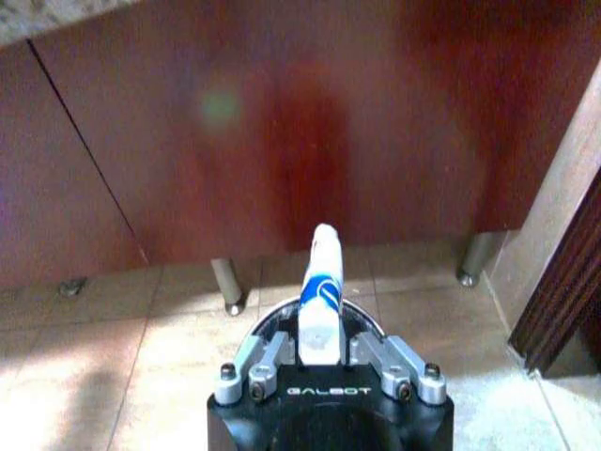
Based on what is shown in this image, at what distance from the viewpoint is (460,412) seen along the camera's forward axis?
0.629 m

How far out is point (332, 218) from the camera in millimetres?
580
